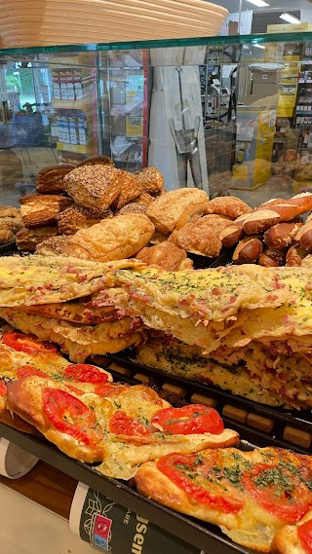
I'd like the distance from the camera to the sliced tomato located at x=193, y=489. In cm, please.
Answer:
about 48.8 cm
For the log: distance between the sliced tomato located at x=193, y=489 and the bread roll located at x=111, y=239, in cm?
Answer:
about 35.8 cm
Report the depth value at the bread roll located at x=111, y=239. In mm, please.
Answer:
about 770 mm
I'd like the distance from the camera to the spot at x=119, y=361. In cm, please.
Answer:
about 66.6 cm
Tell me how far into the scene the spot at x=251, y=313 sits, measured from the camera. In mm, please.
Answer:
about 549 mm
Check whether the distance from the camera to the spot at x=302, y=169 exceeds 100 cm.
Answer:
no
